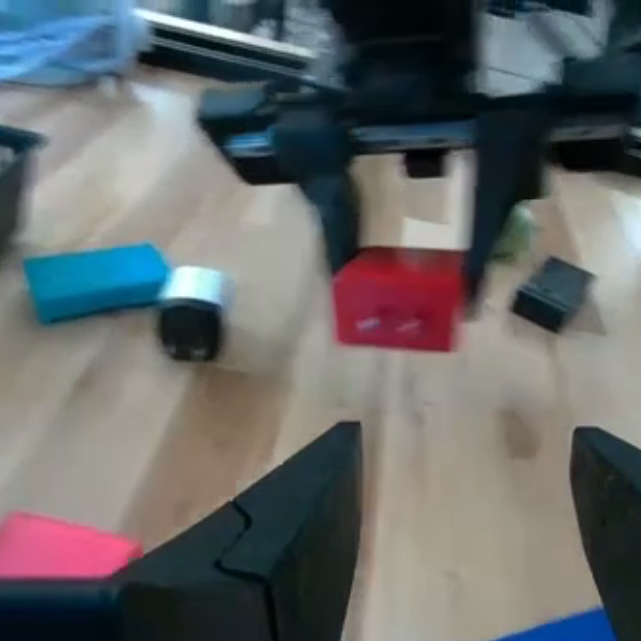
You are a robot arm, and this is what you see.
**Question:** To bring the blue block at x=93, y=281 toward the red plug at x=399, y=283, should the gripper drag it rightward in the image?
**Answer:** Yes.

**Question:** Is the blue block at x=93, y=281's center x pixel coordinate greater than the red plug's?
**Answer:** No.

